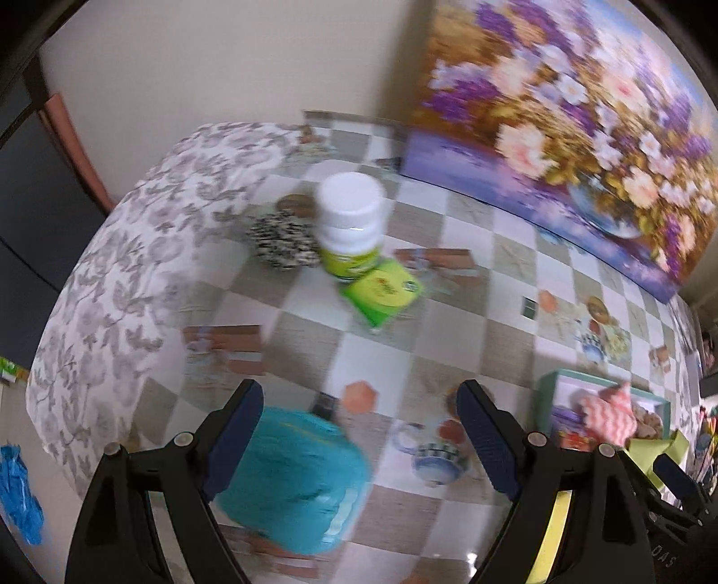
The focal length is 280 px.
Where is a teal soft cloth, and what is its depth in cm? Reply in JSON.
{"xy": [296, 480], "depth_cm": 12.5}
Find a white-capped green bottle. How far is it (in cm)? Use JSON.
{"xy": [350, 224], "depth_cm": 19.7}
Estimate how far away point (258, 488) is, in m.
0.121
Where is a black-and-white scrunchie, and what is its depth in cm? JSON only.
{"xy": [283, 243], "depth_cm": 26.1}
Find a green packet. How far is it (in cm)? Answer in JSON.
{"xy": [381, 291], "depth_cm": 24.7}
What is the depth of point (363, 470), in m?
0.134
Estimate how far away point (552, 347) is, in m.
0.250
